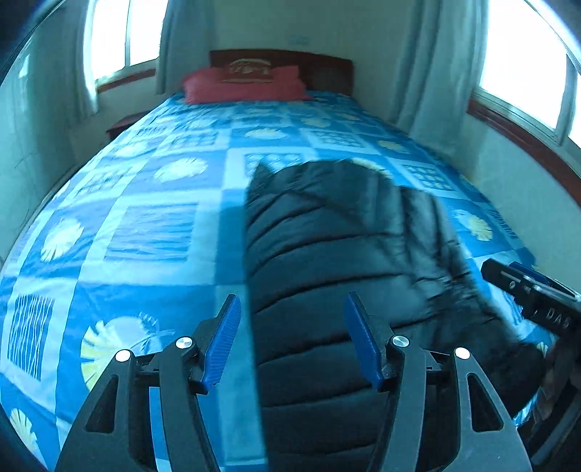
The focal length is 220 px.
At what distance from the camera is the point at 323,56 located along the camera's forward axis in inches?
49.68

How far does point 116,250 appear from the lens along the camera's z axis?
0.261m

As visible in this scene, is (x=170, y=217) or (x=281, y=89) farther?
(x=281, y=89)

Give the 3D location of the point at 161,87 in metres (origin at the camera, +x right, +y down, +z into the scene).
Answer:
(-0.961, -1.152, 1.108)

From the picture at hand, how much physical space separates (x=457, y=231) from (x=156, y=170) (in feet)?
2.358

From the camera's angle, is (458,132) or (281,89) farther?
(281,89)

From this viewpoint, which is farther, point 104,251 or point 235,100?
point 235,100

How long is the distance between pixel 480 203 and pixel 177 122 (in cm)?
118.8

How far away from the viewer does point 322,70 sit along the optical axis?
1334 millimetres

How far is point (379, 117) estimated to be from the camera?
1.138 metres

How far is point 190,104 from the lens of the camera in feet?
3.294

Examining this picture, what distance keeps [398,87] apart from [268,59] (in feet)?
3.233

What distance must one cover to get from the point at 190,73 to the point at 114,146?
1019mm

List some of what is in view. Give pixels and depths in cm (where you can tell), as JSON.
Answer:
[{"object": "black quilted puffer jacket", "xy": [341, 261]}, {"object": "blue patterned cover", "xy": [145, 225], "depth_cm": 30.8}, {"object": "red pillow", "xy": [243, 85], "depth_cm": 105.7}]

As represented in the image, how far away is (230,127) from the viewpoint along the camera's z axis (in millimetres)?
680

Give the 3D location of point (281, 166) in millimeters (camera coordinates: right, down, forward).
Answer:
(-26, -182, 494)

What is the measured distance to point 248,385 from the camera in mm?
177

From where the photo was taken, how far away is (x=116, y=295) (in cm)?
21.4
